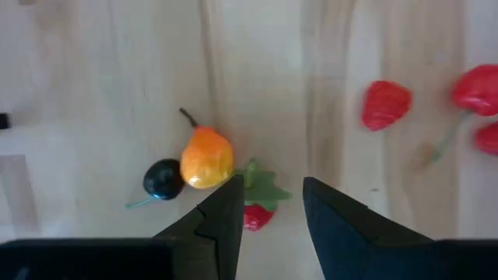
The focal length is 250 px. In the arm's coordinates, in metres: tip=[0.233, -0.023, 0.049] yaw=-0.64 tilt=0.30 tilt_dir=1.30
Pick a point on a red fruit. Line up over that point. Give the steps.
Red fruit: at (387, 97)
Going straight down, the gripper lands at: (276, 167)
Gap right in the picture: about 0.059 m
Gap up in the picture: about 0.041 m
Picture right, in the arm's axes = (cos(yaw), sin(yaw)) = (cos(-0.64), sin(-0.64)) = (0.802, -0.597)
Picture up, in the arm's axes = (-sin(yaw), cos(yaw)) = (0.597, 0.802)
Move = gap right * picture right + gap up * picture up = 0.059 * (0.802, -0.597) + 0.041 * (0.597, 0.802) = (0.072, -0.002) m
Target = tip + move = (0.233, -0.023) + (0.072, -0.002) = (0.305, -0.025) m
Distance to move = sqrt(0.072^2 + (-0.002)^2) = 0.072 m
Lined up already (within 0.02 m)? 0.072 >= 0.02, so no
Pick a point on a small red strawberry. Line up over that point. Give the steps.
Small red strawberry: at (485, 138)
Going straight down, the gripper lands at: (276, 167)
Gap right in the picture: about 0.111 m
Gap up in the picture: about 0.019 m
Picture right, in the arm's axes = (cos(yaw), sin(yaw)) = (cos(-0.64), sin(-0.64)) = (0.802, -0.597)
Picture up, in the arm's axes = (-sin(yaw), cos(yaw)) = (0.597, 0.802)
Move = gap right * picture right + gap up * picture up = 0.111 * (0.802, -0.597) + 0.019 * (0.597, 0.802) = (0.100, -0.051) m
Target = tip + move = (0.233, -0.023) + (0.100, -0.051) = (0.333, -0.074) m
Distance to move = sqrt(0.100^2 + (-0.051)^2) = 0.112 m
Lined up already (within 0.02 m)? 0.112 >= 0.02, so no
